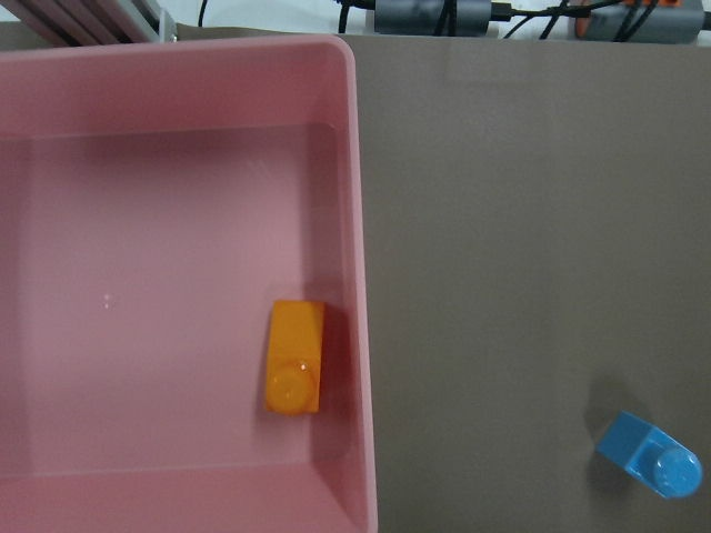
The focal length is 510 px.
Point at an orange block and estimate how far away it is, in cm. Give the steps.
Pixel: (297, 321)
Edge pixels: (267, 356), (320, 359)
Span in the image = sqrt((320 - 267)^2 + (359 - 356)^2) = 53 px
Actual span ≈ 3.0 cm
Depth = focal length * actual span / span in the image = 510 * 3.0 / 53 = 28.9 cm
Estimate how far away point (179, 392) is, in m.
0.329
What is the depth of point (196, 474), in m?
0.320
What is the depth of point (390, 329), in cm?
33.1
